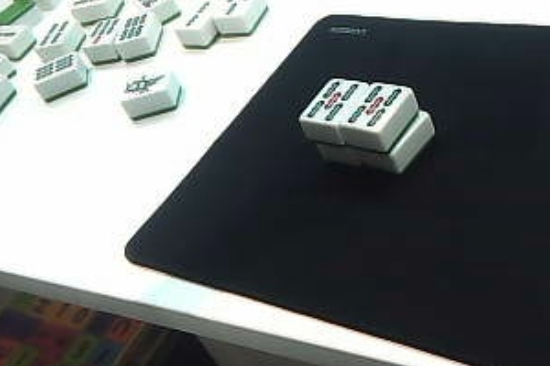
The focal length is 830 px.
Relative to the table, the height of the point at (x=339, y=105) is 48 millimeters.
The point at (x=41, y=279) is 0 millimeters above the table.
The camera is 365 millimeters above the table.
